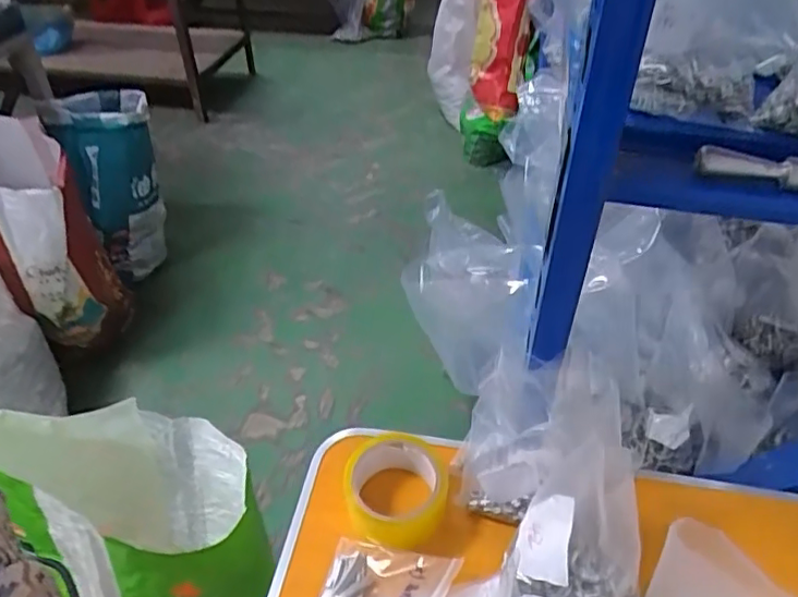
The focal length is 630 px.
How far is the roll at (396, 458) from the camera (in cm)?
60.2
